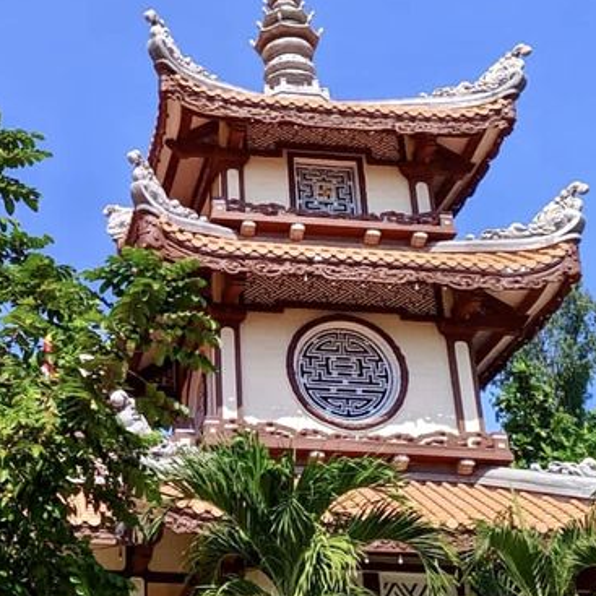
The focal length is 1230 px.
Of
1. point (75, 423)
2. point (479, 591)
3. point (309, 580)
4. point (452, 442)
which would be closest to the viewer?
point (75, 423)

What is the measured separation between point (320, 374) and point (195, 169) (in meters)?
4.24

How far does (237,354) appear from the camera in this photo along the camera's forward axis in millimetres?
15350

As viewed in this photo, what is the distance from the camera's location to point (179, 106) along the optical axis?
16.8 m

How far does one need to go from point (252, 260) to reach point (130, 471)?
7568 mm

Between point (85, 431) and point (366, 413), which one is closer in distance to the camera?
point (85, 431)

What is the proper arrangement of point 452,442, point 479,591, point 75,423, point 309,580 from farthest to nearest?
point 452,442 > point 479,591 > point 309,580 > point 75,423

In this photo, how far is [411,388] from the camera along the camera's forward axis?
15.7 m

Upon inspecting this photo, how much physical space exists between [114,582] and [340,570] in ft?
6.35

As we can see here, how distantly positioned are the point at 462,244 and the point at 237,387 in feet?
12.1

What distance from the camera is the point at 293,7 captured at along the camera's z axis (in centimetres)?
2113

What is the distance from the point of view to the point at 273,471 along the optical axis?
9157mm

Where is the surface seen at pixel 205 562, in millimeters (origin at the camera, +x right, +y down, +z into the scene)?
(-707, 2020, 9382)

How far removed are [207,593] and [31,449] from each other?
8.41 feet

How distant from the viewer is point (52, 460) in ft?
23.2

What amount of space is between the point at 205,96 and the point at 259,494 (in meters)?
8.65

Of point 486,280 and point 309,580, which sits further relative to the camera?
point 486,280

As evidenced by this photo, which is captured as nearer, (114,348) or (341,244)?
(114,348)

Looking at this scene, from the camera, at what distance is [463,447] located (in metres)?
15.0

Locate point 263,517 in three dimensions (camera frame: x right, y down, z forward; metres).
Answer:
(-0.25, 1.61, 9.03)

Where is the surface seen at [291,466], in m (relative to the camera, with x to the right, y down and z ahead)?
(-0.05, 1.26, 9.23)

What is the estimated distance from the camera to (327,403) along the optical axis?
15.5 m

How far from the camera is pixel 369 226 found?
1646 cm
